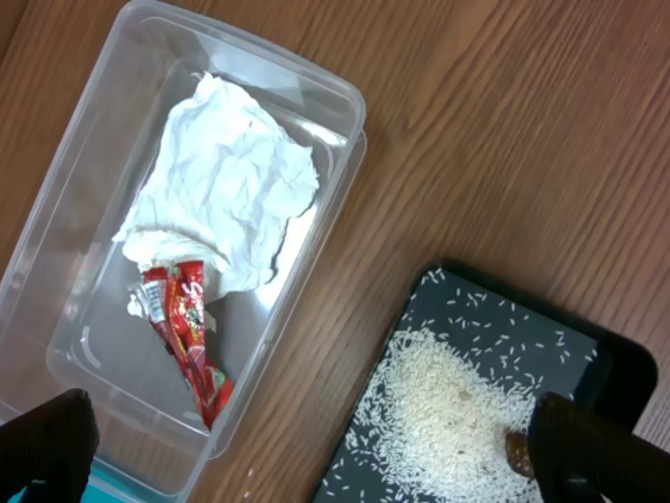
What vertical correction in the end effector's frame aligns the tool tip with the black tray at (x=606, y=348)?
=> 0.149 m down
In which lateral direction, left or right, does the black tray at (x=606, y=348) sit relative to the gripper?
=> right
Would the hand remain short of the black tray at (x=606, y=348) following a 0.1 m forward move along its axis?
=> yes
